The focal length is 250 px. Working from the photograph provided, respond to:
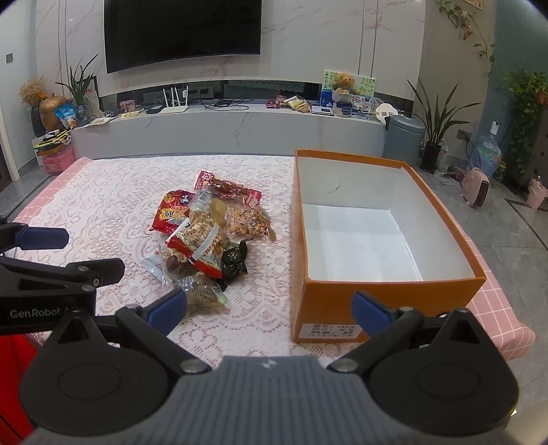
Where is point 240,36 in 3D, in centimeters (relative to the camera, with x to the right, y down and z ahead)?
(-20.2, -125.7, 131.2)

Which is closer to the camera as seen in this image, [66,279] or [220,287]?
[66,279]

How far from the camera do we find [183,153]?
172.0 centimetres

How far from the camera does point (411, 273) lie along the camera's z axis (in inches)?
15.00

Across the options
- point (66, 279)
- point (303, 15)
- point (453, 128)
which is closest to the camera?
point (66, 279)

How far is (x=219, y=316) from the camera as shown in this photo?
0.322m

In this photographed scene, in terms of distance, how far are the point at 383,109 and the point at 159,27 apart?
1647 millimetres

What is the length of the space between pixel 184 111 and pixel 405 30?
5.519ft

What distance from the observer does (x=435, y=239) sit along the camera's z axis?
336mm

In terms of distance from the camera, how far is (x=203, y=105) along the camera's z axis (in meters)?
1.652

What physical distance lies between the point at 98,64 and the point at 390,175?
2.333 m

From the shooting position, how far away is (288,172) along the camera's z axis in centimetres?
62.5

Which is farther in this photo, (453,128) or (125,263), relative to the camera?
(453,128)

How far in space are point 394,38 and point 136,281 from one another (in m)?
1.982

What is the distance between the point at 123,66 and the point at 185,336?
2.057 m

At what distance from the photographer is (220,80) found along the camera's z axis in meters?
1.625

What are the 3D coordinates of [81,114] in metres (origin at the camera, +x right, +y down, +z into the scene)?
(-1.630, -0.988, 1.580)

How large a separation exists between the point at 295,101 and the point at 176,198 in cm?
139.8

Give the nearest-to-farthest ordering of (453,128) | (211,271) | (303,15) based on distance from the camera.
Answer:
(211,271) < (303,15) < (453,128)

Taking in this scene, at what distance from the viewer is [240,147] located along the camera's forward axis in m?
1.671

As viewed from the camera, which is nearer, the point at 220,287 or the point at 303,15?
the point at 220,287

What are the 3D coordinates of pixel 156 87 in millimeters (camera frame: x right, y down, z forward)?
(-900, -1117, 1637)

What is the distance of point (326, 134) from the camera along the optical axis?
1.555 m
